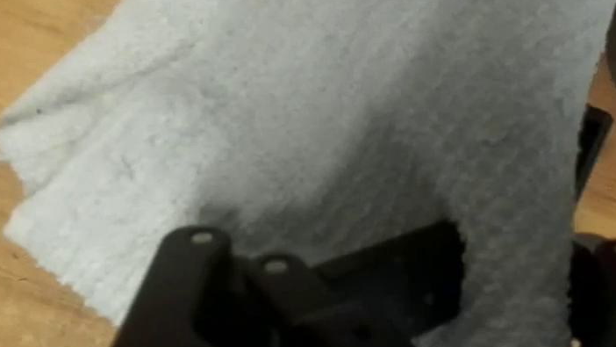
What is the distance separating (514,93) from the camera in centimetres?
14.2

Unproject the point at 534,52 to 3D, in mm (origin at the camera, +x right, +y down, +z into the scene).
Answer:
(51, -27, 141)

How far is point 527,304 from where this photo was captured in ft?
0.45

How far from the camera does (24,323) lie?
348 millimetres

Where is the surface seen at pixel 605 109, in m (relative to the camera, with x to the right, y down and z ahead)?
(0.150, -0.032, 0.319)

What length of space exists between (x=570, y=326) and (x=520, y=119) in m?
0.04

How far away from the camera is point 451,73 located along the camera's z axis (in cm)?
14.7

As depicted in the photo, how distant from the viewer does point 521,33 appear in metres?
0.14

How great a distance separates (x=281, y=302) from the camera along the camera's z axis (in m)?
0.11

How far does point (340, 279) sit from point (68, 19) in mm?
233

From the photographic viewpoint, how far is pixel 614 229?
0.34m

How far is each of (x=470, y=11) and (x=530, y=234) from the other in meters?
0.05

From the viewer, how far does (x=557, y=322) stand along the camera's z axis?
0.13m

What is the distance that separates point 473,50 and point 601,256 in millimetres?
54

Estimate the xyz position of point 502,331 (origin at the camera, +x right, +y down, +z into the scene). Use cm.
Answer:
(4.2, 3.4, 13.9)

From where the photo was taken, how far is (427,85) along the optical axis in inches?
5.85

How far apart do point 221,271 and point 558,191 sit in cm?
7.3

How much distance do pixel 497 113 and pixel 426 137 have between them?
0.055 ft
